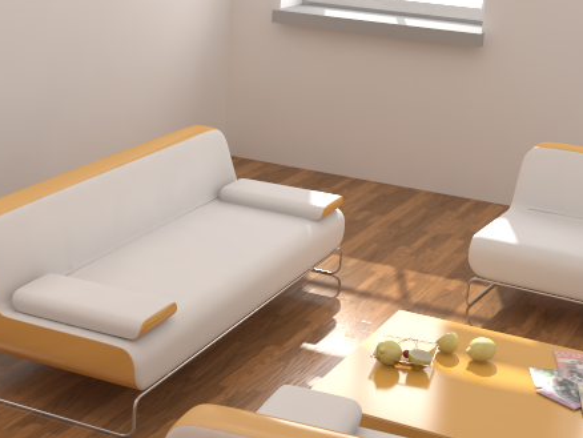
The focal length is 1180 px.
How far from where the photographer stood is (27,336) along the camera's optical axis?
4.09 m

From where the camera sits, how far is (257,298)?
190 inches

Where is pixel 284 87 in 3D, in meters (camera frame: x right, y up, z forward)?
(-0.05, 0.85, 7.65)

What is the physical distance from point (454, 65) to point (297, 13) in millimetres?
1031

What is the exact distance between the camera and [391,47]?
728 cm

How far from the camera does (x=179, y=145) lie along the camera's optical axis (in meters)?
5.43

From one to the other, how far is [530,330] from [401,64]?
8.18 feet

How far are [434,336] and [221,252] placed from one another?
93 centimetres

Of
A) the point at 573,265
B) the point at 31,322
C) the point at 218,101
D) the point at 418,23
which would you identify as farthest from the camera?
the point at 218,101

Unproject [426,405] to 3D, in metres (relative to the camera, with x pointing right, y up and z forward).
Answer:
(0.47, -0.65, 4.13)

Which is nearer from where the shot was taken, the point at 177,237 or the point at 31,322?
the point at 31,322

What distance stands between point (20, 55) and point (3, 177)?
1.99 ft

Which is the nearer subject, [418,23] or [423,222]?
[423,222]

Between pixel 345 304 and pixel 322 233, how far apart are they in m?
0.34

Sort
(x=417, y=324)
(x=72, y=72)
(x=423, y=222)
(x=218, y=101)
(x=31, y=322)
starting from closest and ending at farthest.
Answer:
(x=31, y=322) < (x=417, y=324) < (x=72, y=72) < (x=423, y=222) < (x=218, y=101)

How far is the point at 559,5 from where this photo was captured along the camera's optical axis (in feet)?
22.4

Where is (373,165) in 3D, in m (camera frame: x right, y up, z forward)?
(0.51, 0.33, 7.52)

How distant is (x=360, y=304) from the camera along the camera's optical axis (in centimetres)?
545

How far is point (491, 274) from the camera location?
538cm

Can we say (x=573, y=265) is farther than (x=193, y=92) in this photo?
No

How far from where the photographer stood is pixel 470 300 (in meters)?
5.60

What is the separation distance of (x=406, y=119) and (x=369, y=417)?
3598 millimetres

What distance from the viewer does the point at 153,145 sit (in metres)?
5.32
